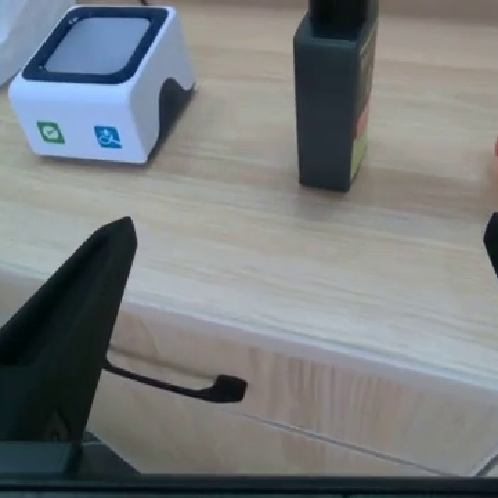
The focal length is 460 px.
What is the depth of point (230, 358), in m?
0.285
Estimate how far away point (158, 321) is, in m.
0.273
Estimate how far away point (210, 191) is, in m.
0.311
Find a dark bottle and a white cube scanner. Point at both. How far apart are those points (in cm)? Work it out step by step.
Dark bottle: at (335, 35), depth ≈ 22.4 cm
White cube scanner: at (103, 87), depth ≈ 29.4 cm
Gap in the image plane ≈ 14.3 cm
Depth gap = 29.4 - 22.4 = 7.0 cm
Total distance = √(gap in the image plane² + depth gap²) = √(14.3² + 7.0²) = 15.9 cm
